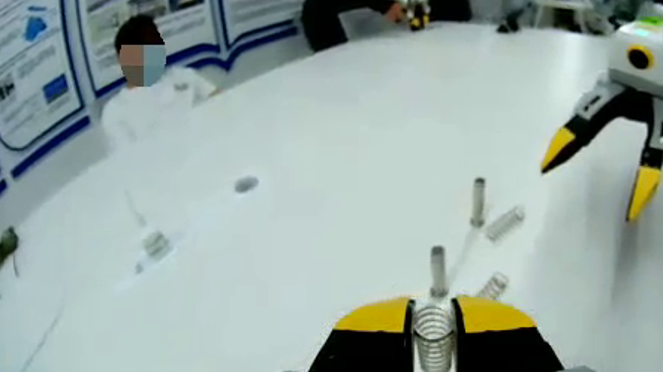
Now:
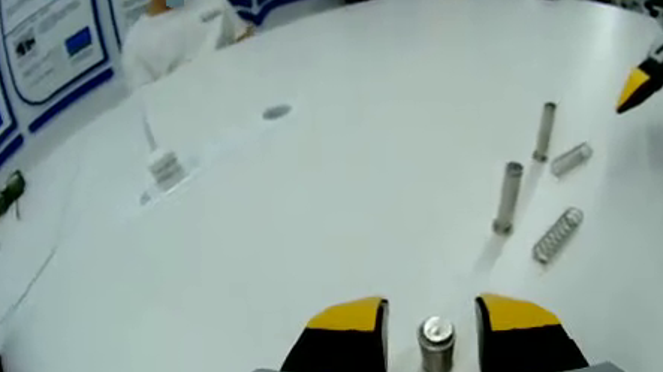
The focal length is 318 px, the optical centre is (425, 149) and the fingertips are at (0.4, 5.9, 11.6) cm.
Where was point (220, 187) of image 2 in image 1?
[203, 261]
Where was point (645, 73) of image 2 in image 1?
[571, 133]
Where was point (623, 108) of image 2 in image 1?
[549, 167]
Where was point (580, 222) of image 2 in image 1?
[507, 284]
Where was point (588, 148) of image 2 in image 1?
[522, 210]
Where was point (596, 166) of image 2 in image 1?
[532, 224]
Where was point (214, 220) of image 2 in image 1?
[202, 292]
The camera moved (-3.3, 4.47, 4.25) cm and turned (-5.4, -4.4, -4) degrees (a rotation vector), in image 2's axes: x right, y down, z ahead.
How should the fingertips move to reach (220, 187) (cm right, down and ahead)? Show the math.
Same point in image 1: (203, 261)
Lens distortion: too large to triangulate
Estimated depth ≈ 27.0 cm
Right of the camera ≈ -20.5 cm
Down from the camera ≈ 3.8 cm
Offset = (right, down, depth) − fingertips = (-20.5, 3.8, 27.0) − (0.4, 5.9, 11.6) = (-20.9, -2.1, 15.4) cm
Would the fingertips close on that exact spot? no
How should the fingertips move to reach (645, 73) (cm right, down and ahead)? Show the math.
Same point in image 1: (571, 133)
Lens distortion: too large to triangulate
Estimated depth ≈ 23.2 cm
Right of the camera ≈ 20.0 cm
Down from the camera ≈ -6.9 cm
Offset = (right, down, depth) − fingertips = (20.0, -6.9, 23.2) − (0.4, 5.9, 11.6) = (19.6, -12.8, 11.6) cm
Would the fingertips close on that exact spot? no
